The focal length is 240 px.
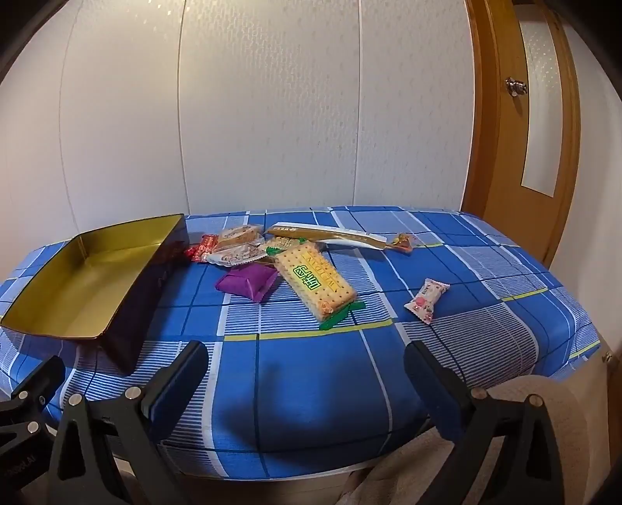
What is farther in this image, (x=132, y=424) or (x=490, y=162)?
(x=490, y=162)

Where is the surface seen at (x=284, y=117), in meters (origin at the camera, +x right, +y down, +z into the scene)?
(-0.045, -0.322, 0.427)

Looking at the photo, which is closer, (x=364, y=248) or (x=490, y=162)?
(x=364, y=248)

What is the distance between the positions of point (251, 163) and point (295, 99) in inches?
6.77

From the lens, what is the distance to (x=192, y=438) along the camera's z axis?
13.0 cm

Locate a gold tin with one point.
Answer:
(117, 307)

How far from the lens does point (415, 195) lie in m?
0.564

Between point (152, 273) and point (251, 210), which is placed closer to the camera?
point (152, 273)

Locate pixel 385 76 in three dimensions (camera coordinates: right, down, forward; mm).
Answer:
(181, -444, 386)

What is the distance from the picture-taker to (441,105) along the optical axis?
429 mm

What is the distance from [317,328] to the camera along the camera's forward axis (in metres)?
0.226

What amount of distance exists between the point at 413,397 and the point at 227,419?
0.145 m

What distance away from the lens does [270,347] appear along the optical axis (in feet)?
0.674

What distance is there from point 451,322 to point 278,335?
0.606ft

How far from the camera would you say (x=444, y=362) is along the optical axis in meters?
0.183

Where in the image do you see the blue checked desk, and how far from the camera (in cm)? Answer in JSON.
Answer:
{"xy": [311, 389], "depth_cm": 17.2}

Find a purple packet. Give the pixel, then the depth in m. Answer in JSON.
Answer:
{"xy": [247, 282], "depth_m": 0.246}

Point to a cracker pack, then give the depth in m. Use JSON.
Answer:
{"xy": [315, 284], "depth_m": 0.244}

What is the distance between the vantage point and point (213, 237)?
35.3 cm

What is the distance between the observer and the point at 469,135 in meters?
0.478

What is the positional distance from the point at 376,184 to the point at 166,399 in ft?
1.904
